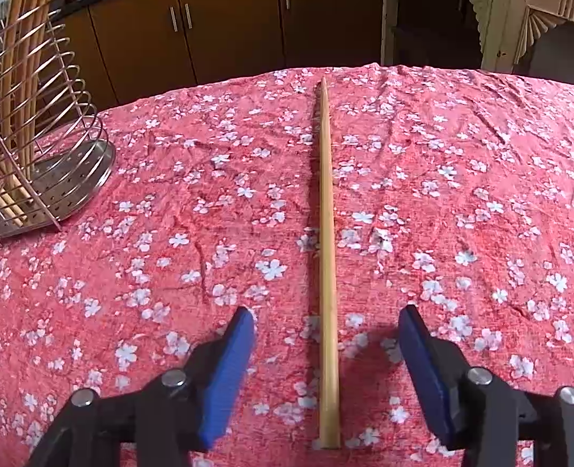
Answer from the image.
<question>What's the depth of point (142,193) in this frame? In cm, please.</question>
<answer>19.2 cm</answer>
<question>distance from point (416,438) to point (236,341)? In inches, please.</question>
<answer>2.8 in</answer>
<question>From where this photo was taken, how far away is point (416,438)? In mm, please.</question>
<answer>91 mm</answer>
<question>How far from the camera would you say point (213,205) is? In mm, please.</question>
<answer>176 mm</answer>
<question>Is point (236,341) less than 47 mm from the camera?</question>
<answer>No</answer>
